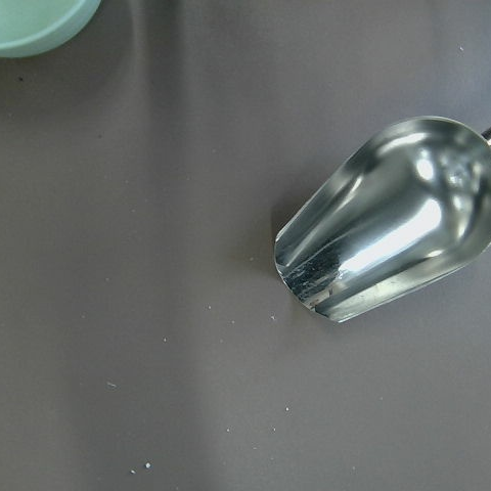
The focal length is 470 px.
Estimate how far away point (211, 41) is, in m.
0.322
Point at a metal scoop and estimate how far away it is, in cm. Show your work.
Location: (395, 219)
Opposite edges: (404, 121), (473, 259)
Size in the image = √((473 − 404)² + (259 − 121)²) = 154 px
Physical size ≈ 9.6 cm
Distance from the camera = focal length × physical size ÷ size in the image = 470 × 9.6 ÷ 154 = 29.3 cm
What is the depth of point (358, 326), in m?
0.324
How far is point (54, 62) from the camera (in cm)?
32.0
